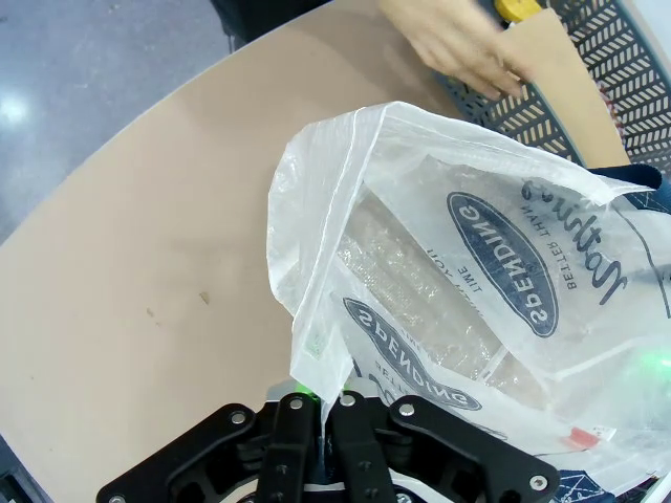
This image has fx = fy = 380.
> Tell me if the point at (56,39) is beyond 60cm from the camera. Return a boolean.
True
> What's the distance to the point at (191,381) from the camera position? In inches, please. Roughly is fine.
14in.
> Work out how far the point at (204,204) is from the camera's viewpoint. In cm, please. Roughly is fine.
35cm.
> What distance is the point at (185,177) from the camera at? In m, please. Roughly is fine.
0.34m.
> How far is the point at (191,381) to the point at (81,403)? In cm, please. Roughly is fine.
14cm.
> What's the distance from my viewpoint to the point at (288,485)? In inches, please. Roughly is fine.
3in.
